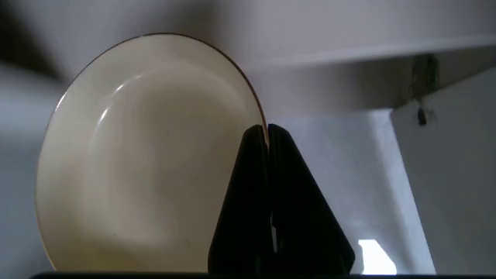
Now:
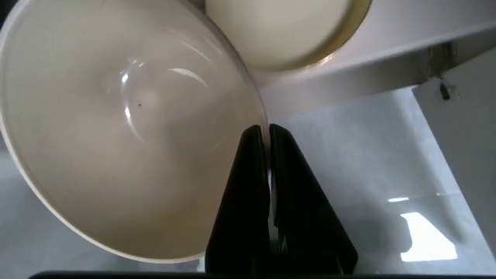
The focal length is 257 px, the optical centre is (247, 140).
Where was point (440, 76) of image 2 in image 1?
[420, 100]
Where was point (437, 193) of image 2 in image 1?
[397, 224]
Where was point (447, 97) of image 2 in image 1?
[424, 122]
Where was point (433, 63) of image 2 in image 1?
[415, 86]
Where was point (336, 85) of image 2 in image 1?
[317, 95]
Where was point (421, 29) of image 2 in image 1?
[416, 32]
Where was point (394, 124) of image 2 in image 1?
[366, 147]
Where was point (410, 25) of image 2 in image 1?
[405, 27]
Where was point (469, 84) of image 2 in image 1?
[447, 109]
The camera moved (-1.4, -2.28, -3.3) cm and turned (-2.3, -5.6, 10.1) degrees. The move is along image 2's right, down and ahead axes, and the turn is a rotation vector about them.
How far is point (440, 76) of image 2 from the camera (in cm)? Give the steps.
Match in image 1: (420, 100)
Lens distortion: small
Without the rotation = (420, 100) rotated by (2.3, 5.6, -10.1) degrees = (449, 51)
Parallax in y = 51 - 76 = -25 px
Pixels from centre = 51 - 140 = -89 px
Depth = (focal length * move down - pixels from centre * move ahead) / parallax = (257 * (-2.28) - (-89) * (-3.3)) / (-25) = (-585.96 - 293.7) / (-25) = -879.66 / (-25) = 35.2 cm
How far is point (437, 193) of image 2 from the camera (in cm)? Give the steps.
Match in image 1: (397, 224)
Lens distortion: small
Without the rotation = (397, 224) rotated by (2.3, 5.6, -10.1) degrees = (443, 187)
Parallax in x = 443 - 437 = 6 px, too small to triangulate
Depth ≈ 56.9 cm
